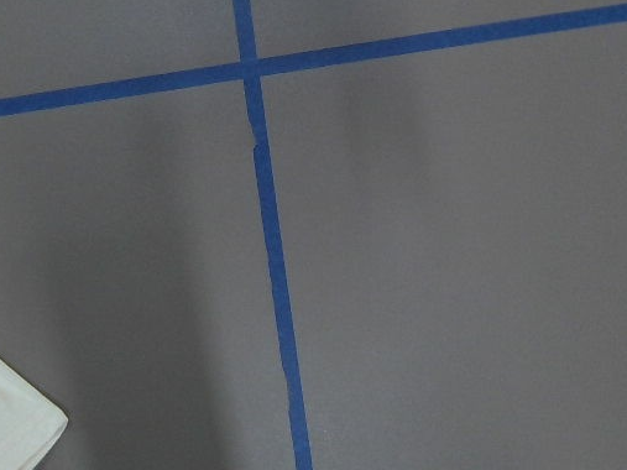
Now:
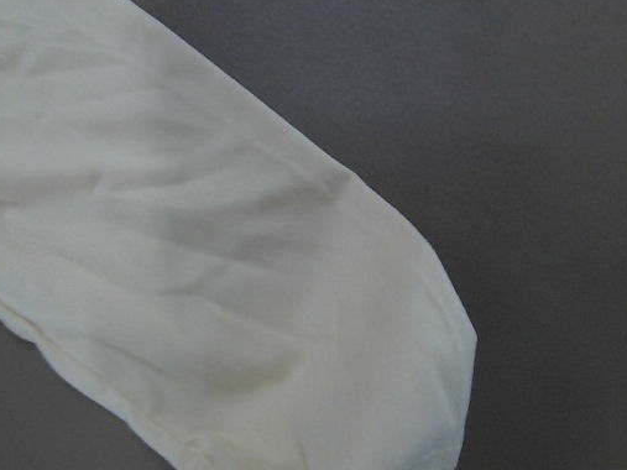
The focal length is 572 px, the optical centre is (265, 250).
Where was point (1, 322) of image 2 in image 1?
out of view
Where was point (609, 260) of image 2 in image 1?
[67, 313]
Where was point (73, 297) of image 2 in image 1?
out of view
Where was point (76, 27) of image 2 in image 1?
out of view
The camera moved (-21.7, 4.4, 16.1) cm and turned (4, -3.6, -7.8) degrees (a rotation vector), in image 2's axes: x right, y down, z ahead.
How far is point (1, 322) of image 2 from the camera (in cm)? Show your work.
Same point in image 1: out of view, so can't triangulate
Depth by eye ≈ 21.0 cm
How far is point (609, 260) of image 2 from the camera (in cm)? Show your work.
Same point in image 1: (67, 313)
Lens distortion: small
With the camera's turn undone = (67, 313) rotated by (-4, 3.6, 7.8) degrees = (96, 327)
Disparity in x = 96 − 609 = -513 px
Pixels from centre = 96 − 265 = -169 px
Depth = (focal length × move right − pixels from centre × move ahead) ÷ disparity = (572 × (-21.7) − (-169) × 16.1) ÷ (-513) = (-12412.4 − (-2720.9)) ÷ (-513) = -9691.5 ÷ (-513) = 18.9 cm
